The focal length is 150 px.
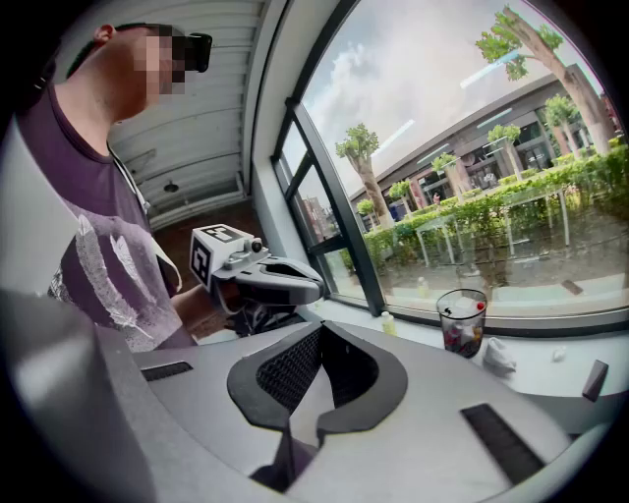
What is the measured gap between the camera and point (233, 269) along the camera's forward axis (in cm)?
18.0

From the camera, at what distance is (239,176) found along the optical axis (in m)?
1.920

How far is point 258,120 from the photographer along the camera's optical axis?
3.427 ft

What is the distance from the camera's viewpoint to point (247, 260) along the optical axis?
0.198m

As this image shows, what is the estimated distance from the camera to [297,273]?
211 millimetres

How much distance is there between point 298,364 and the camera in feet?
0.245

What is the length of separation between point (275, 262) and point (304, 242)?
139.6cm

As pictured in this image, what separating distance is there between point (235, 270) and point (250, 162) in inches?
78.38

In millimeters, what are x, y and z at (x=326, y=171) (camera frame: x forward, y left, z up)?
(929, -55, 518)

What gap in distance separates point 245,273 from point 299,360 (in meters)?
0.137

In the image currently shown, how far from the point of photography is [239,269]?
182 mm

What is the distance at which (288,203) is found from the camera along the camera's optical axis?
160.8 centimetres

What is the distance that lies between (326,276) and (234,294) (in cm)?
139.4

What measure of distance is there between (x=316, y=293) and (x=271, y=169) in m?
1.840

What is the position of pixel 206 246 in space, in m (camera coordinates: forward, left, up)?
(0.168, 0.146, 0.003)

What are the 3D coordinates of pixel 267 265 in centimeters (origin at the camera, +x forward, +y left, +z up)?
(21.2, 7.5, -2.6)

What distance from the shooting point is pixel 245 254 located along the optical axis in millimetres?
201
